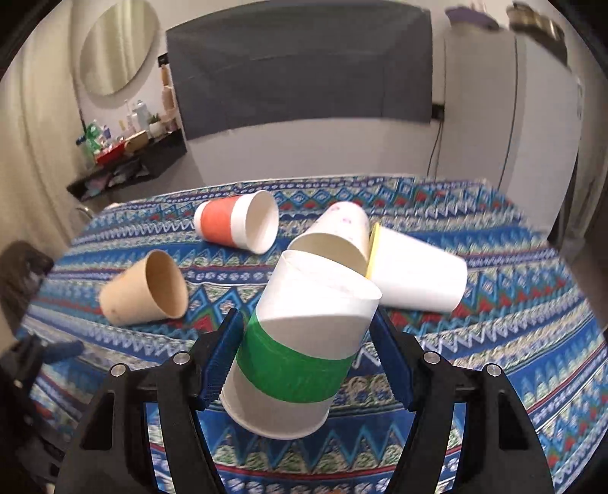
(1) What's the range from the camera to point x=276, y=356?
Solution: 3.6 in
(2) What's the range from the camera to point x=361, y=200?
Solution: 13.9 in
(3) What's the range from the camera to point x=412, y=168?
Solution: 39.3 in
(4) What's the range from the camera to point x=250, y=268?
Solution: 10.2 in
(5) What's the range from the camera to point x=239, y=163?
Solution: 40.4 in
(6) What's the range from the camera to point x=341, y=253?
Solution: 7.5 in
